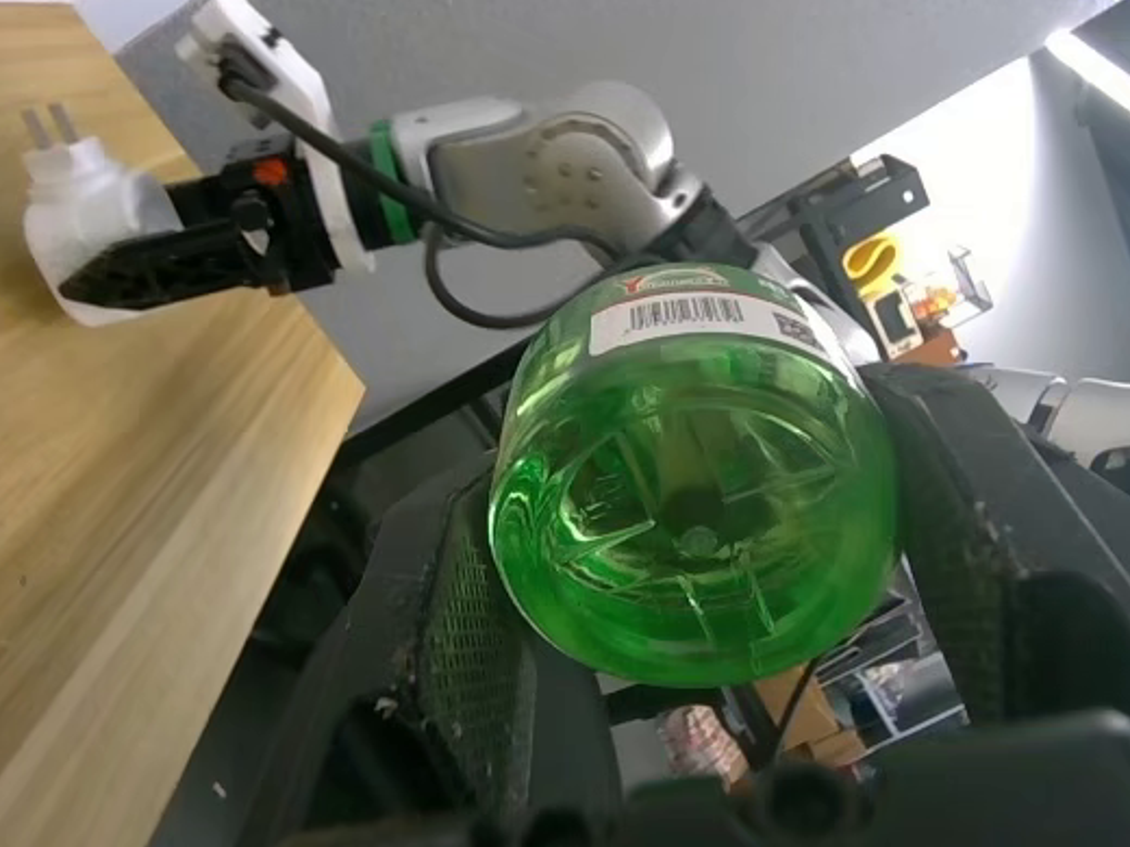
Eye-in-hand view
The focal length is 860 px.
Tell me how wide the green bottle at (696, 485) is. 4.1 cm
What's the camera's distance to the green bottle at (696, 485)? 9.2 cm
